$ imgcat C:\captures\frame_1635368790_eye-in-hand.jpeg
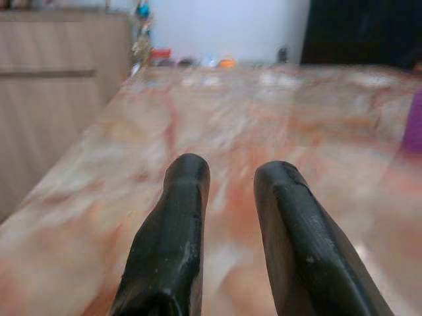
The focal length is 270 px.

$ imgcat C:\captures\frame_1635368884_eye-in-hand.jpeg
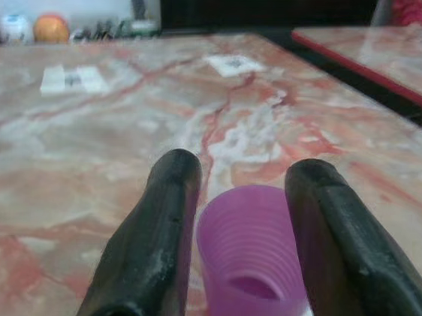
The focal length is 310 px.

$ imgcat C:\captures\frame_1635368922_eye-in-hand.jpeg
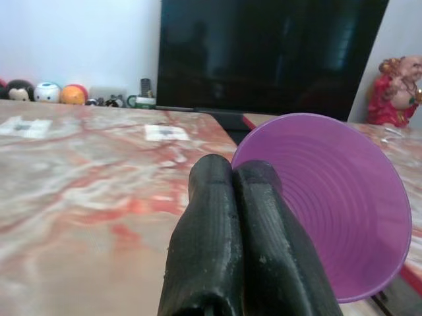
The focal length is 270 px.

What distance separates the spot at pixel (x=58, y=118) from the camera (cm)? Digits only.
62.2
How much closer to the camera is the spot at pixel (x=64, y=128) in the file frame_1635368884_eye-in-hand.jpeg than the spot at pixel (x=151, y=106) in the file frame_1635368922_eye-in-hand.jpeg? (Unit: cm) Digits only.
87.3
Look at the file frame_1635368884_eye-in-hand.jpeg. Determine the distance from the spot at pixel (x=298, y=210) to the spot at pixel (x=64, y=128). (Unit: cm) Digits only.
35.9
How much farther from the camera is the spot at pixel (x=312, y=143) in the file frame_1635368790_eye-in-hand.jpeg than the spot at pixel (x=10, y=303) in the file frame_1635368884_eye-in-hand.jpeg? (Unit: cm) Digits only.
19.2
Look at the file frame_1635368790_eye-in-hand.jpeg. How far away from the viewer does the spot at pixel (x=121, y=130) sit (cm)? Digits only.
40.2
